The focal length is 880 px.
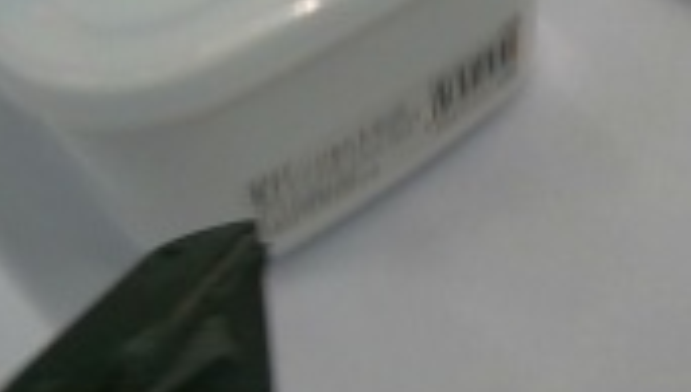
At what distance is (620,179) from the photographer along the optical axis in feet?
0.640

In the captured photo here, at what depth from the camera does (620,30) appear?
0.732 feet

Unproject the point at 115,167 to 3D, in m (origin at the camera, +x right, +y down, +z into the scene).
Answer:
(-0.038, -0.005, 0.162)

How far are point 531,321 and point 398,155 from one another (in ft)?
0.152

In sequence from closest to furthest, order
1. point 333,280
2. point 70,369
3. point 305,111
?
point 70,369, point 305,111, point 333,280

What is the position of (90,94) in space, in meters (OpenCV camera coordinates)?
(-0.037, -0.015, 0.144)

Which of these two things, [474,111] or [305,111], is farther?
[474,111]

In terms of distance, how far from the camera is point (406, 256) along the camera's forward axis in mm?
193

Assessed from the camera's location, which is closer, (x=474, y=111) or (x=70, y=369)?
(x=70, y=369)

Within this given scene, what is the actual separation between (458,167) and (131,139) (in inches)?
3.13

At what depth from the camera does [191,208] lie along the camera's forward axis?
170mm

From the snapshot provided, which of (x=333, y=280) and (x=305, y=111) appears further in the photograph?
(x=333, y=280)

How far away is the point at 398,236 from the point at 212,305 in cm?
11.7

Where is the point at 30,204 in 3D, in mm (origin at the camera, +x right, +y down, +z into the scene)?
(-70, 2, 218)

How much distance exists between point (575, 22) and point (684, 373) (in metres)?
0.103

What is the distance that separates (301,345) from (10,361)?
59 millimetres

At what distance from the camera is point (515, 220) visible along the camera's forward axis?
0.194 m

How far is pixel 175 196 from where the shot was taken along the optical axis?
167 mm

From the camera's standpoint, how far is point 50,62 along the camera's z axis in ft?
0.481

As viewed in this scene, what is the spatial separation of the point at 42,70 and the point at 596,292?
11.0 cm

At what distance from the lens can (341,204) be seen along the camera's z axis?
0.630 feet

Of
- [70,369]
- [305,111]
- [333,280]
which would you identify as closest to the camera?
[70,369]

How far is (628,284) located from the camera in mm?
179
